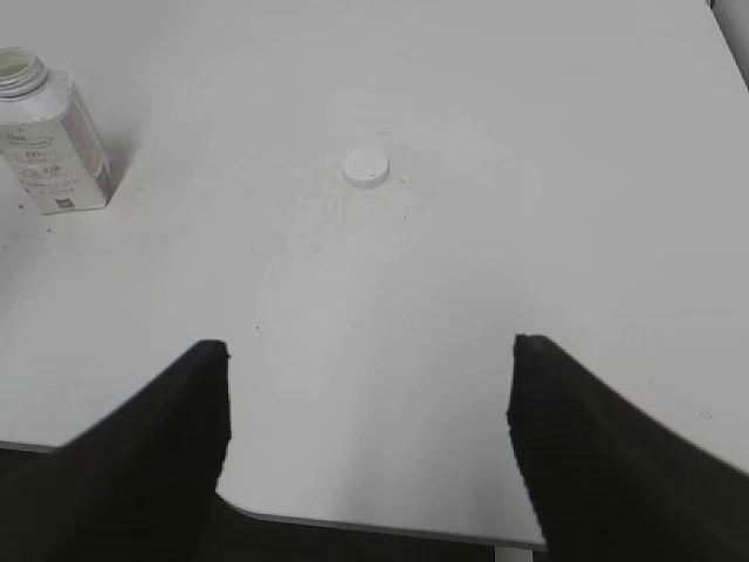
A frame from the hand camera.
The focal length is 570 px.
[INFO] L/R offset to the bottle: Left by 8 in
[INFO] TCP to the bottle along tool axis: 12 in
